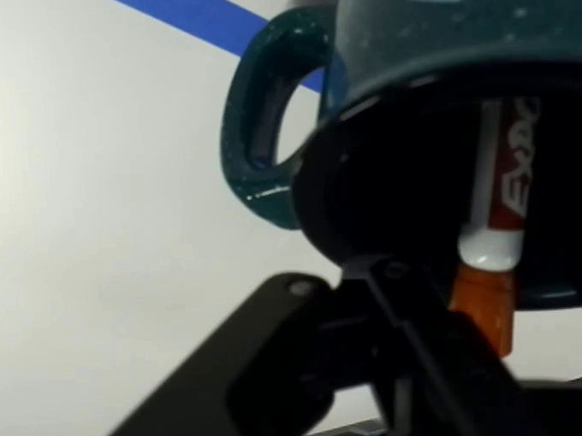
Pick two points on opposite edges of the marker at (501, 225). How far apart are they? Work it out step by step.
Real size ≈ 1.4 cm
Endpoints: (468, 221), (524, 228)
Size in the image = √((524 - 468)² + (228 - 221)²) = 56 px
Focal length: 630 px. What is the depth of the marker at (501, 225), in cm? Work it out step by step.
Distance from the camera = focal length × real size / size in the image = 630 × 1.4 / 56 = 15.8 cm
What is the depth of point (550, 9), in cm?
11.0
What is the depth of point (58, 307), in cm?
49.0
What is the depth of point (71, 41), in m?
0.241
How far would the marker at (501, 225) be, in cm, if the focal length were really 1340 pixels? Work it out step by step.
Distance from the camera = focal length × real size / size in the image = 1340 × 1.4 / 56 = 33.5 cm
